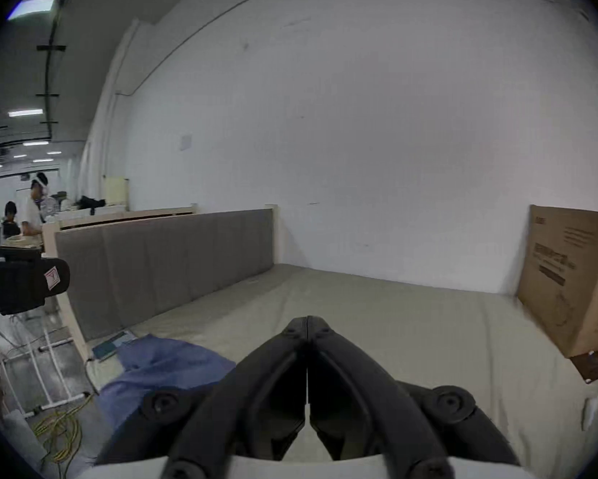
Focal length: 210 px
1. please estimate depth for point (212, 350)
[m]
0.501
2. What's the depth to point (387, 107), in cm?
88.9
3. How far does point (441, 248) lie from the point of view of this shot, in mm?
890
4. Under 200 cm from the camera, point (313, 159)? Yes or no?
Yes.
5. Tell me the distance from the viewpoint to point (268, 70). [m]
1.156
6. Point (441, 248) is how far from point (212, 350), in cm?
108.3
